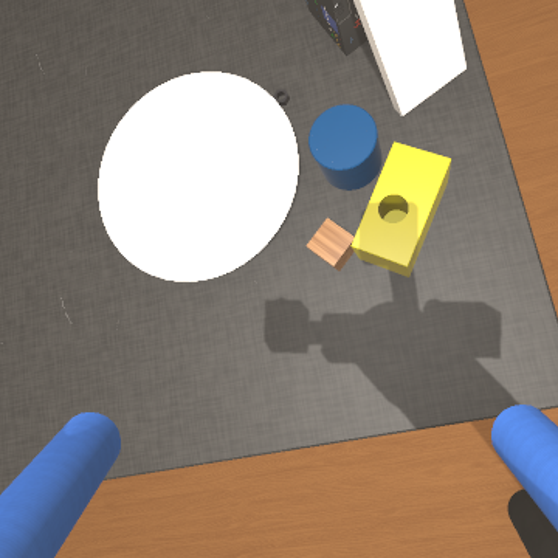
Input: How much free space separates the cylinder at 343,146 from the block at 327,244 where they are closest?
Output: 1.3 in
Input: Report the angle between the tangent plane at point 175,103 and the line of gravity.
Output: 67 deg
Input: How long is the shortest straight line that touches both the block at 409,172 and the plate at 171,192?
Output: 2.8 in
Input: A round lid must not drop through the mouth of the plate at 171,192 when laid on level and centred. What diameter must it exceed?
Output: 7.7 in
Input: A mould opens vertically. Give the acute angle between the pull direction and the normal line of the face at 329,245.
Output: 0 deg
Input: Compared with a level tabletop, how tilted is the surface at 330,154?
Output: 0 deg
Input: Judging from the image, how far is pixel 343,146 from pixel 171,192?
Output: 7.1 in
